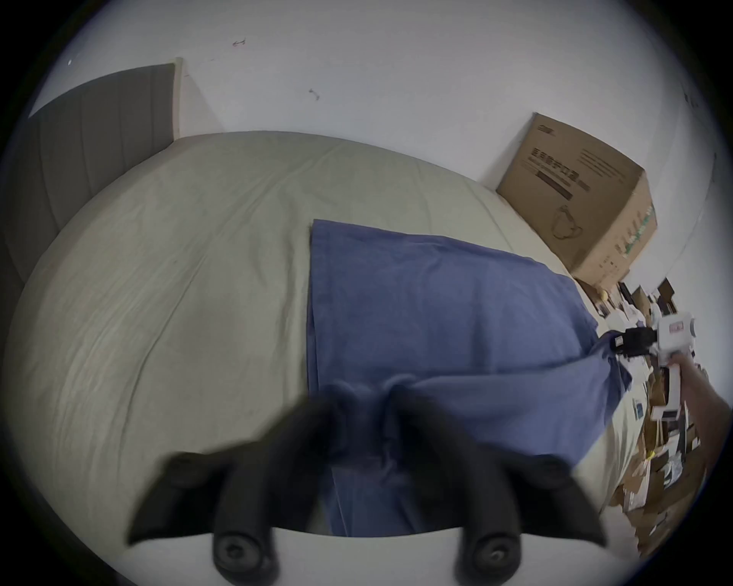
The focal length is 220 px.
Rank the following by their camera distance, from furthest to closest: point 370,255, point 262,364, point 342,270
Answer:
point 370,255
point 342,270
point 262,364

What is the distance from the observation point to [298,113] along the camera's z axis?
23.65 inches

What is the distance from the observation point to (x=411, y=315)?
20.8 cm

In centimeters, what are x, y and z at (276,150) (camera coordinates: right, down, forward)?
(-23.4, -37.1, 45.0)

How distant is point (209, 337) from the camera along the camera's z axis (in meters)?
0.140

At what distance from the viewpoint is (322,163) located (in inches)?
17.15

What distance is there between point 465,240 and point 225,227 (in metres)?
0.373

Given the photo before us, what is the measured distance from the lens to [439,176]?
645 millimetres

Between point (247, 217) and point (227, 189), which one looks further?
point (227, 189)

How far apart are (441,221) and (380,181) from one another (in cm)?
16.9

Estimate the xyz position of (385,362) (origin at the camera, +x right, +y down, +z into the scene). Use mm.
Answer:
(15, 55, 168)

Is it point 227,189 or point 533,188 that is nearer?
point 227,189

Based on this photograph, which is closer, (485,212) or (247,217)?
(247,217)

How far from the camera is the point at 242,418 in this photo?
113mm

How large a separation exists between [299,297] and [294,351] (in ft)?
0.174

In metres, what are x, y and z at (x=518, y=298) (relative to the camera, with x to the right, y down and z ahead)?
(0.233, 0.007, 0.282)

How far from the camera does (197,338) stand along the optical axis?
0.136 m

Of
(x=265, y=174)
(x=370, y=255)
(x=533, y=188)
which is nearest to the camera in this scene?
(x=370, y=255)

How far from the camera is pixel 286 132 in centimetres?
63.9

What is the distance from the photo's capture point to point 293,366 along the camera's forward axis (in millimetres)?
148

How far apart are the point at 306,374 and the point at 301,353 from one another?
0.018 m

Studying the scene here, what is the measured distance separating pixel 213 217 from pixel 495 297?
1.306ft

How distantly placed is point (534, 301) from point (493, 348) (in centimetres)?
16.9
